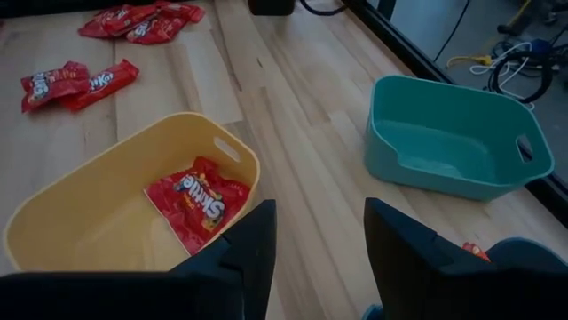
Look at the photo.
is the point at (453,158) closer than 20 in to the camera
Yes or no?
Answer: Yes.
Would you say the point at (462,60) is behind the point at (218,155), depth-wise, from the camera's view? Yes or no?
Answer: Yes.
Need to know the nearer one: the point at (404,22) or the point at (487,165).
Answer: point at (487,165)
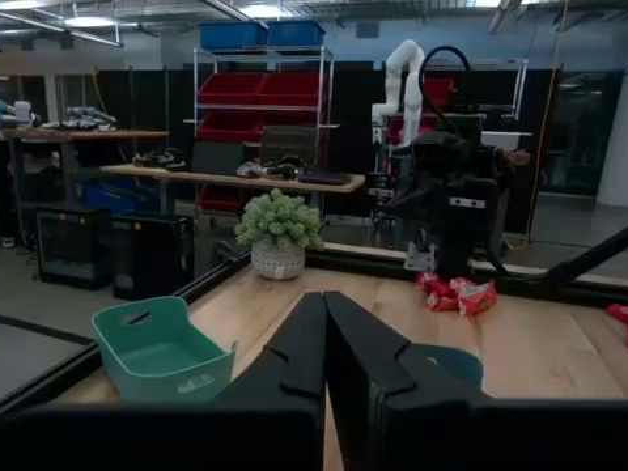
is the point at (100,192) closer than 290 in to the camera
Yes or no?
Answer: Yes.
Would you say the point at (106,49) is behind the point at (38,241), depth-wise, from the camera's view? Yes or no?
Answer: Yes.
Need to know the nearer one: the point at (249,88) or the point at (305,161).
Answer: point at (305,161)
